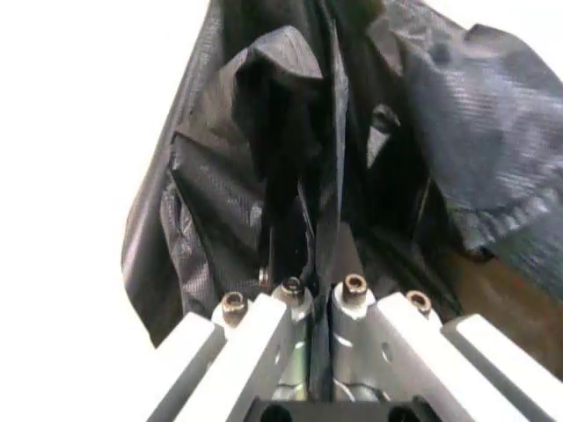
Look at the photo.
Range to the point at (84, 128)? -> 0.190 m.
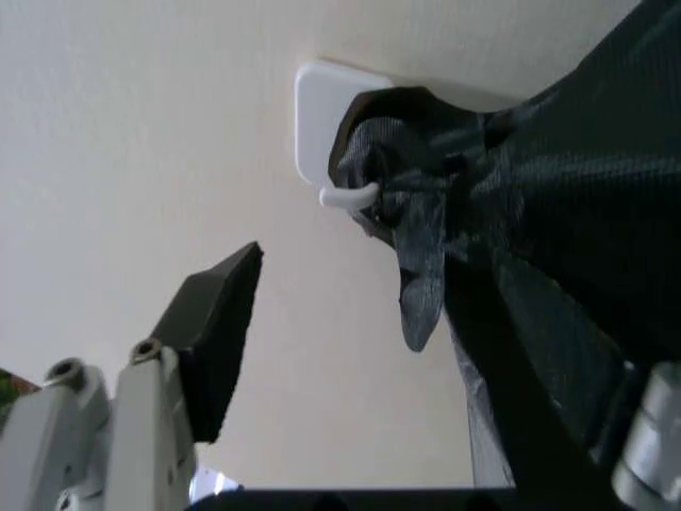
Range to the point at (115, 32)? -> 0.182 m.
